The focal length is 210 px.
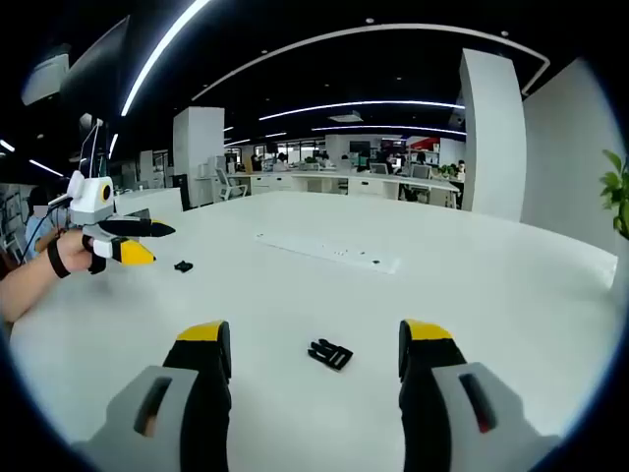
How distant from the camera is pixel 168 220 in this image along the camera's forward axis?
557 millimetres

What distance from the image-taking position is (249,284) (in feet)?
0.792

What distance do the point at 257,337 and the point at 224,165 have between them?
4168mm

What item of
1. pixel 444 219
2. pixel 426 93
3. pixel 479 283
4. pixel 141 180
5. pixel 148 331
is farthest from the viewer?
pixel 141 180

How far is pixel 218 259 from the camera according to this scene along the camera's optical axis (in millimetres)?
305

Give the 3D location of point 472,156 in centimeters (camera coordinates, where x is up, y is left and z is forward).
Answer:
(101.5, -205.9, 195.7)

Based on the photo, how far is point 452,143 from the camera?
4.185m

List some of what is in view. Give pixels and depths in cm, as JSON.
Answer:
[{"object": "strip", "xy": [326, 251], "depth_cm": 33.5}]

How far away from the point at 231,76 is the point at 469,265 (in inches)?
168.03

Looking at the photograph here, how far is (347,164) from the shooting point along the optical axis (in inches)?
188.88

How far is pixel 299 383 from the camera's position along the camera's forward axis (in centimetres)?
11.6

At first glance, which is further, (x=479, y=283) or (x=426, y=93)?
(x=426, y=93)

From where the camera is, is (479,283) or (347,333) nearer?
(347,333)

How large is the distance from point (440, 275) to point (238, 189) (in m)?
3.441

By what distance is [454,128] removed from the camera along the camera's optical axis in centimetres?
399.5

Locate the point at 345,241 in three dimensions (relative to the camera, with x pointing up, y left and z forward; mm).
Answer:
(-12, -58, 375)

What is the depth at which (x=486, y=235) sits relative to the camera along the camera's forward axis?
39.6 cm

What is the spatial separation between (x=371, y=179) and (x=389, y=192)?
0.286 m
